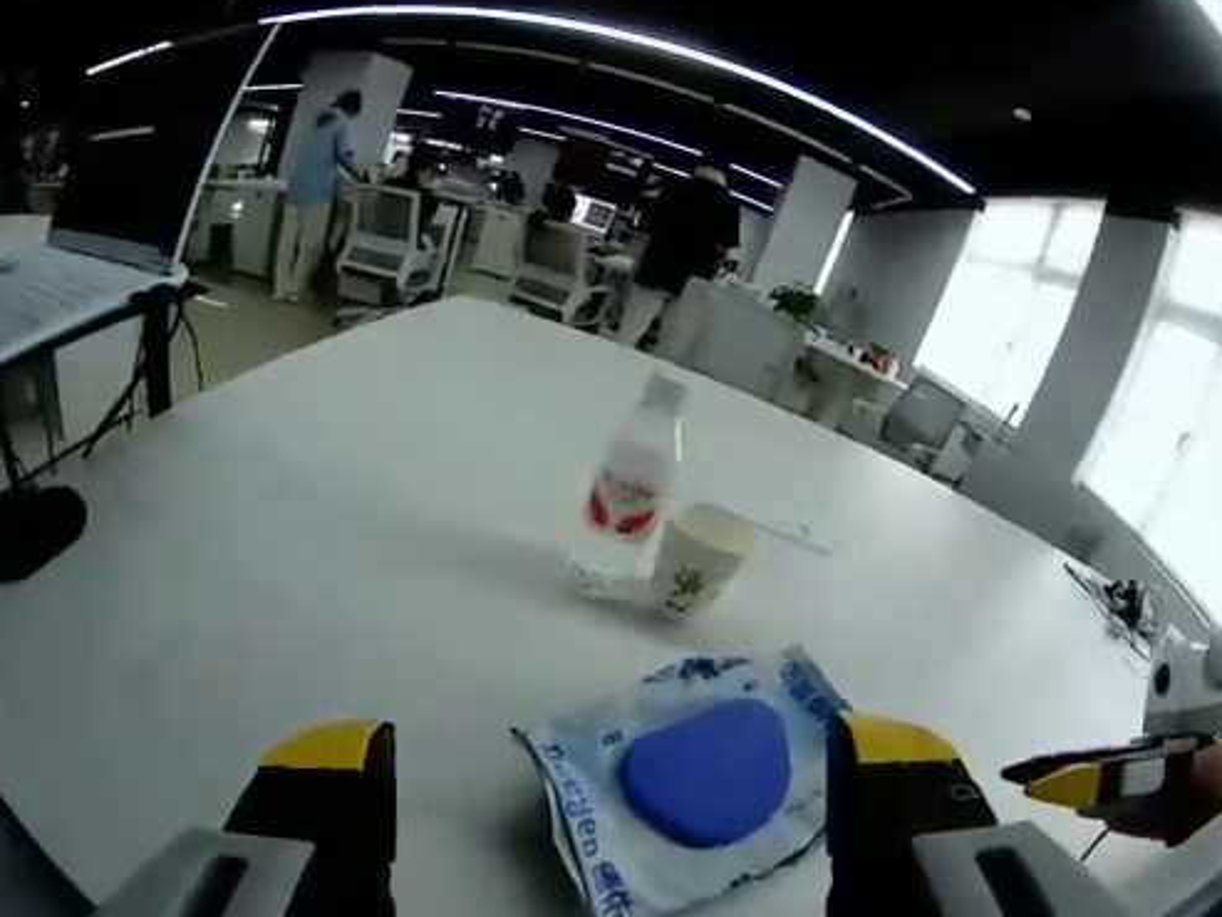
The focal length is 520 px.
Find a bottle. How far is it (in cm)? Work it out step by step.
Position in the image: (625, 506)
Edge pixels: (599, 472), (665, 501)
Span in pixels = sqrt((665 - 599)^2 + (501 - 472)^2) = 72 px
Physical span ≈ 4.8 cm
Depth = focal length * physical span / span in pixels = 520 * 4.8 / 72 = 34.7 cm
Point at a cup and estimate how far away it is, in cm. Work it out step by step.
Position in the image: (707, 539)
Edge pixels: (663, 613), (725, 509)
Span in pixels = sqrt((725 - 663)^2 + (613 - 509)^2) = 121 px
Physical span ≈ 9.5 cm
Depth = focal length * physical span / span in pixels = 520 * 9.5 / 121 = 40.8 cm
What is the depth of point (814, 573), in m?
0.542
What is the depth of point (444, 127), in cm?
282.1
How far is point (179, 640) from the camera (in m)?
0.224
